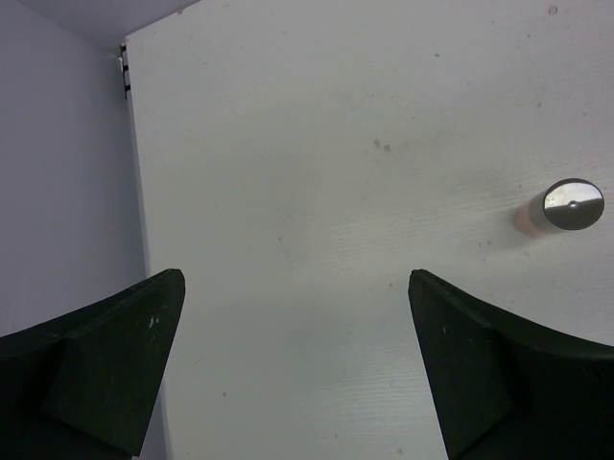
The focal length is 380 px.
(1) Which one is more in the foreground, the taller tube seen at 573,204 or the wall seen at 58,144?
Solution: The taller tube
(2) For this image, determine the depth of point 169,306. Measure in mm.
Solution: 135 mm
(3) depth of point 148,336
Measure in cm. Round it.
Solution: 12 cm
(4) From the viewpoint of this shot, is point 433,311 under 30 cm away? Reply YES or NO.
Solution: YES
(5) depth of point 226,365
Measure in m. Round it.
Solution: 0.41 m
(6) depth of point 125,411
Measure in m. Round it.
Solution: 0.10 m
